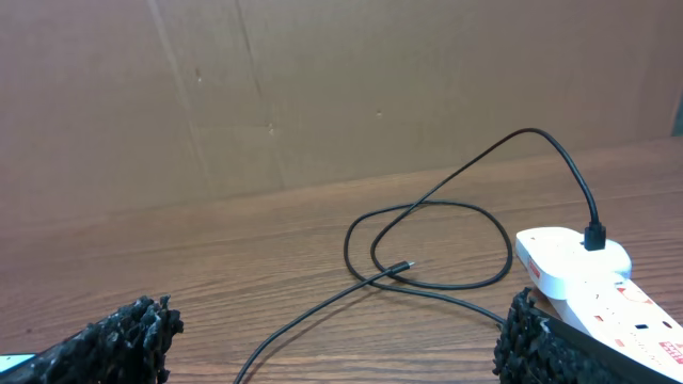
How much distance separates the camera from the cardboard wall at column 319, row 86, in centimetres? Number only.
57.2
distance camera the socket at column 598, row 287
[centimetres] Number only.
26.6
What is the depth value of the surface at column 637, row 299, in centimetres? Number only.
26.0
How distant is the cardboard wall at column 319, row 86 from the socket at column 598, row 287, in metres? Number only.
0.457
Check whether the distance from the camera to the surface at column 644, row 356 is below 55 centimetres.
Yes.
